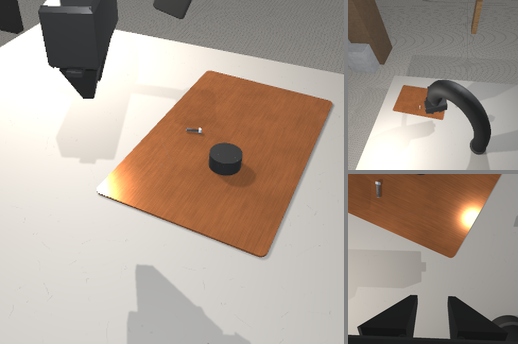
sensor-to-bolt seen at 378,188 distance: 7.7 in.
distance camera to point 499,191: 7.9 in.
camera-to-point 361,230 distance: 9.1 in.
